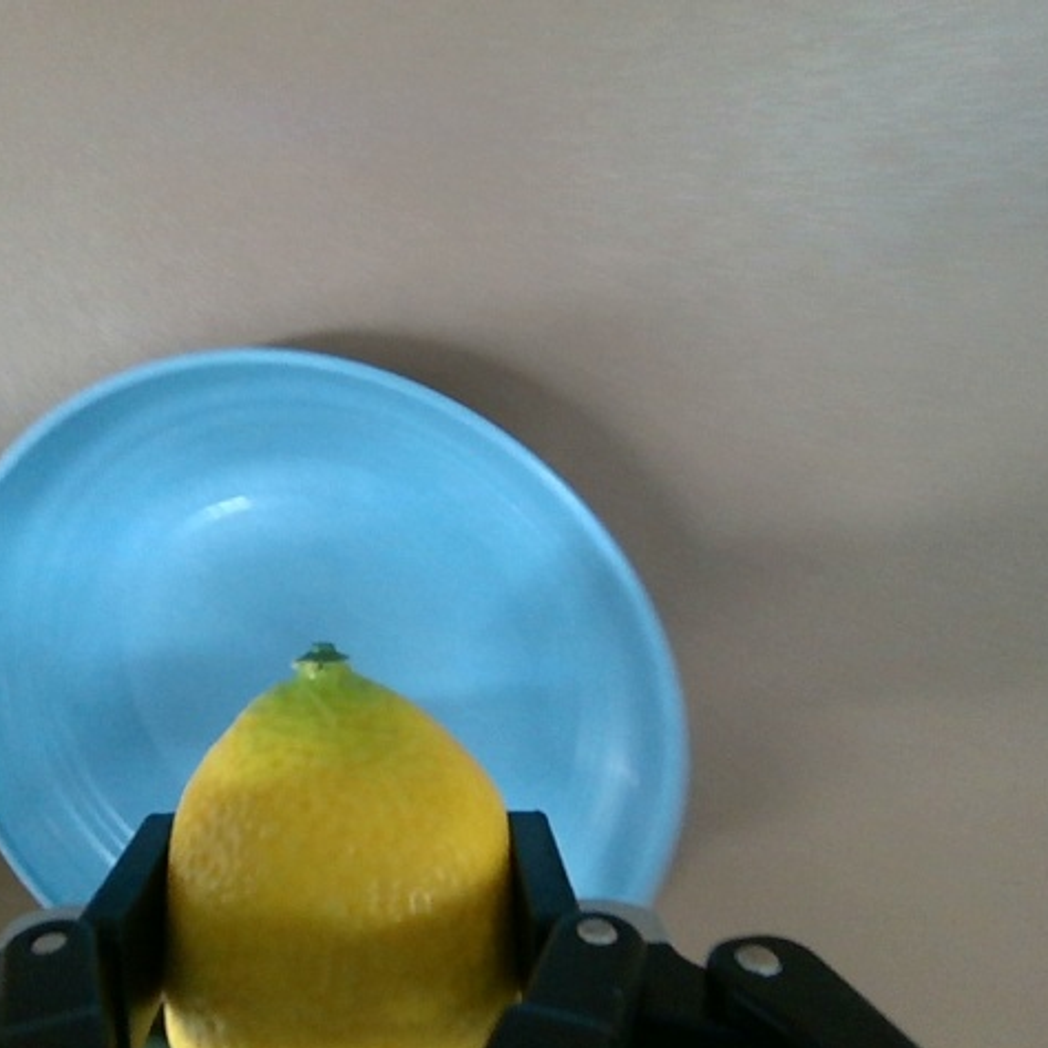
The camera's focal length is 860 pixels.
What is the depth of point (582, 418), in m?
0.21
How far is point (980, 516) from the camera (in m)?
0.20
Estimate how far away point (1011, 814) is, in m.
0.22
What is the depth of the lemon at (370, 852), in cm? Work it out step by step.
Real size ≈ 5.2 cm
Endpoints: (171, 852), (507, 852)
Size in the image = 507 - 171 = 336 px
Distance from the camera = focal length · real size / size in the image = 860 · 5.2 / 336 = 13.3 cm
